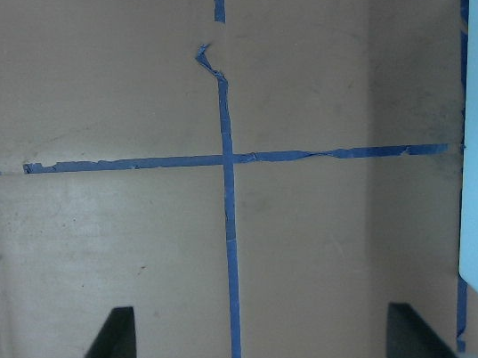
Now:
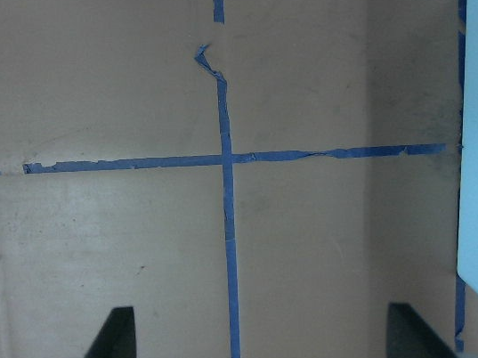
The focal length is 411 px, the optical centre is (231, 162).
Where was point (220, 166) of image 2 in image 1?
[221, 167]
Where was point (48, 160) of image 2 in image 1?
[48, 160]
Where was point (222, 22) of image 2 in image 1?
[222, 22]
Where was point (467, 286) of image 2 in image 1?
[469, 286]
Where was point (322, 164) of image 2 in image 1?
[324, 164]
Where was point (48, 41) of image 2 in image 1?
[48, 40]
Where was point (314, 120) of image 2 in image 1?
[315, 120]
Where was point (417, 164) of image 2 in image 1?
[418, 164]
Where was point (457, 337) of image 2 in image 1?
[459, 338]
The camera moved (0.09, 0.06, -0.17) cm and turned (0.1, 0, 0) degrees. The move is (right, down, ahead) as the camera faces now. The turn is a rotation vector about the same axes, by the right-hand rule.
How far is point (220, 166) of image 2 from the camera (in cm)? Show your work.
Same point in image 1: (221, 167)
Lens distortion: small
Without the rotation = (221, 167) rotated by (-0.1, 0, 0) degrees = (221, 168)
Disparity in y = 168 − 166 = 2 px, too small to triangulate
Depth ≈ 42.0 cm
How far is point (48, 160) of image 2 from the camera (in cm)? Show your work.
Same point in image 1: (48, 160)
Lens distortion: small
Without the rotation = (48, 160) rotated by (-0.1, 0, 0) degrees = (48, 161)
Disparity in y = 161 − 160 = 1 px, too small to triangulate
Depth ≈ 42.3 cm
